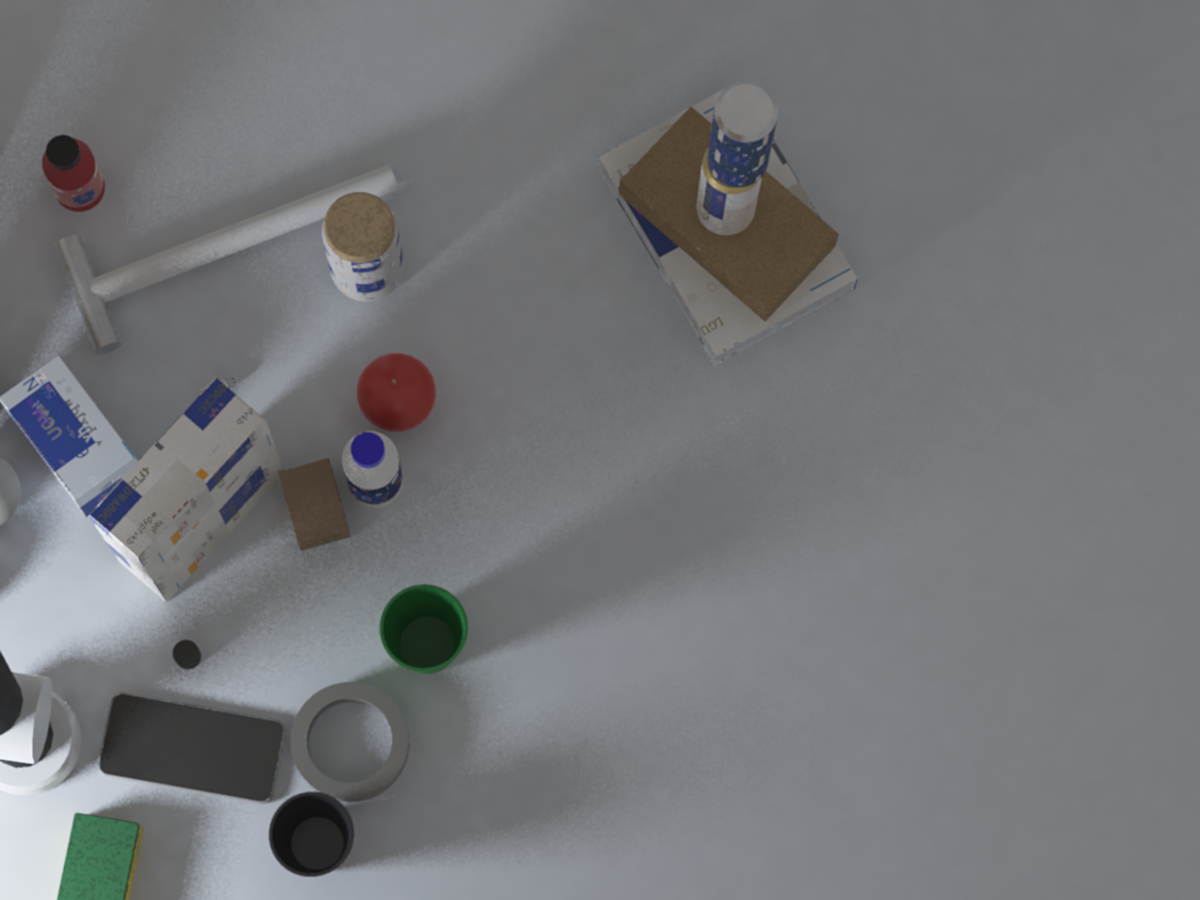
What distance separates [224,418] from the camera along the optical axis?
2.820 m

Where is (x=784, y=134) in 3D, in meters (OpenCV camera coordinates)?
(0.173, -0.296, 3.102)

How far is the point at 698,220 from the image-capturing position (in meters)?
3.001

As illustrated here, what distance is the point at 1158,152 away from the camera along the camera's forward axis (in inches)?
122.15

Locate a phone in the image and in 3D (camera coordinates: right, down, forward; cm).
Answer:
(192,748), at (-36.4, 26.7, 295.8)

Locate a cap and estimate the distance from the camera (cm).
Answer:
(186, 654), 296.3 cm

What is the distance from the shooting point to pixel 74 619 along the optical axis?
2.991 m

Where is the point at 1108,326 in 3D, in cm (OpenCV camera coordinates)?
(47.1, -11.4, 306.4)

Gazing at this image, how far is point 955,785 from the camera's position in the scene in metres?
2.967

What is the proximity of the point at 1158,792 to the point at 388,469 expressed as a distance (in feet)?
2.451

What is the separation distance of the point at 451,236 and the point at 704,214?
0.844 feet

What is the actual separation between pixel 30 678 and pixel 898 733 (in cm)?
77.4

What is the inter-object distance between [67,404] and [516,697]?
0.480 meters

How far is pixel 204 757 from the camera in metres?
2.956

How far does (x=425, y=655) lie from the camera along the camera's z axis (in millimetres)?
2983

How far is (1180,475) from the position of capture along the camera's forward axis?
3.033m
